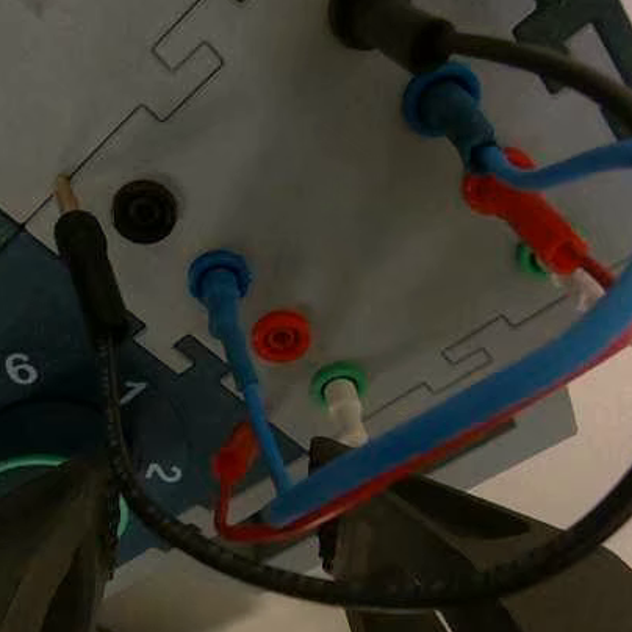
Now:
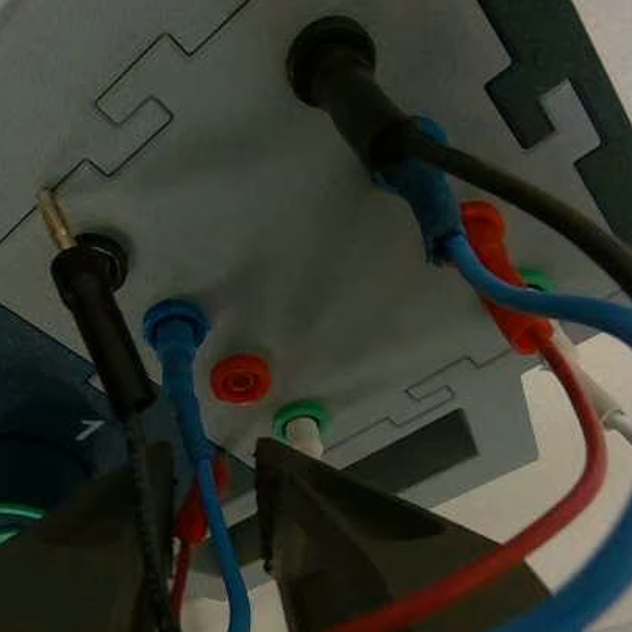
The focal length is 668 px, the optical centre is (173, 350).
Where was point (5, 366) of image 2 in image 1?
[55, 321]
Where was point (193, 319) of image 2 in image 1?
[237, 270]
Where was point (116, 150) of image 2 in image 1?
[170, 96]
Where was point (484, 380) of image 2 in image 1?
[520, 342]
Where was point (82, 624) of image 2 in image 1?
on the gripper
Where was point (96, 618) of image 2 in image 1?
on the gripper
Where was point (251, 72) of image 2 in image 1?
[296, 18]
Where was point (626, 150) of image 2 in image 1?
out of view
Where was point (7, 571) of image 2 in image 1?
on the gripper
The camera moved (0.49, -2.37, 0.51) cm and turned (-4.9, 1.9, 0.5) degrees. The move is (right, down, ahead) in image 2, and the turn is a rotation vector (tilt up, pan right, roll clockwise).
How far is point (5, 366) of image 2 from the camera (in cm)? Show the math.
Same point in image 1: (55, 321)
Lens distortion: small
With the camera's turn undone = (55, 321) rotated by (4.9, -1.9, -0.5) degrees = (31, 264)
Parallax in y = 264 - 366 = -102 px
Pixels from centre = 264 - 350 = -86 px
Depth = (focal length × move down - pixels from centre × move ahead) / parallax = (668 × (-2.37) - (-86) × 0.51) / (-102) = (-1583.16 - (-43.86)) / (-102) = -1539.3 / (-102) = 15.1 cm
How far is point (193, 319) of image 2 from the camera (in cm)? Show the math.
Same point in image 1: (237, 270)
Lens distortion: small
With the camera's turn undone = (237, 270) rotated by (4.9, -1.9, -0.5) degrees = (214, 211)
Parallax in y = 211 - 319 = -108 px
Pixels from centre = 211 - 350 = -139 px
Depth = (focal length × move down - pixels from centre × move ahead) / parallax = (668 × (-2.37) - (-139) × 0.51) / (-108) = (-1583.16 - (-70.89)) / (-108) = -1512.27 / (-108) = 14.0 cm
